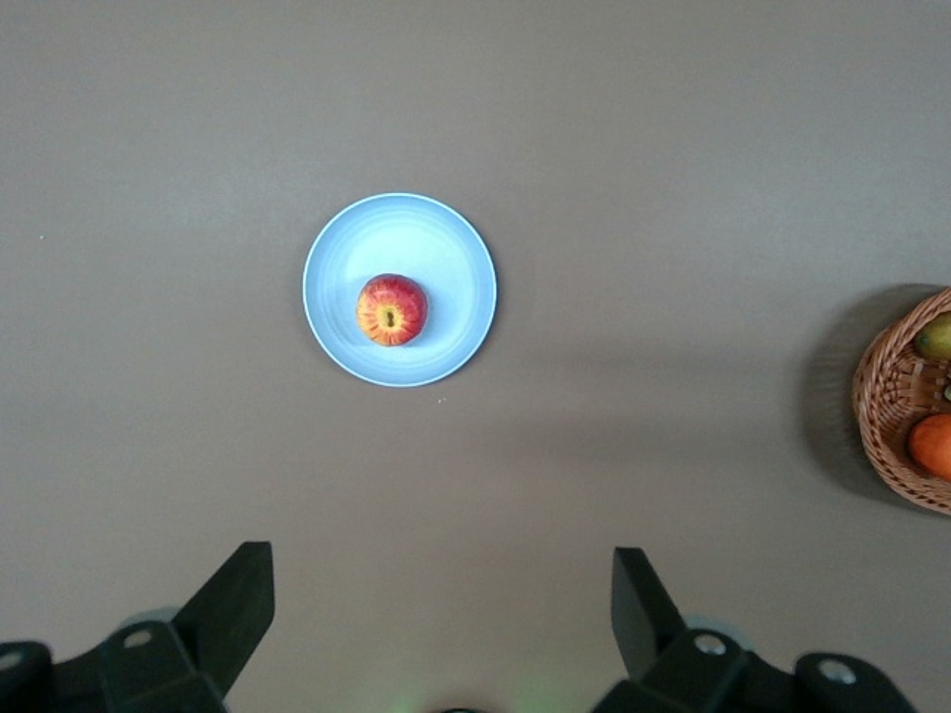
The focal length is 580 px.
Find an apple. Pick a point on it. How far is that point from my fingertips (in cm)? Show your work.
Where the fingertips would meet: at (444, 580), depth ≈ 16.4 cm
Apple: at (391, 303), depth ≈ 55.5 cm
Ahead = object depth - fingertip depth = 55.5 - 16.4 = 39.1 cm
Right of the fingertips ≈ -7.5 cm
Down from the fingertips ≈ -11.9 cm
Distance = √(ahead² + right² + down²) = √(39.1² + (-7.5)² + (-11.9)²) = 41.6 cm
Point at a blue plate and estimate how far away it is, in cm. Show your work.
Location: (404, 233)
Edges: (399, 193), (399, 386)
Span in the image = 386 - 193 = 193 px
Real span ≈ 19.9 cm
Distance = focal length · real span / span in the image = 580 · 19.9 / 193 = 59.8 cm
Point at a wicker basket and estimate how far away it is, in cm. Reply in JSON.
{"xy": [896, 386], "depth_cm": 62.3}
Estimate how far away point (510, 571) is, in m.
0.671
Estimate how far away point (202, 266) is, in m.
0.609
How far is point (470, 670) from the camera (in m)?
0.692
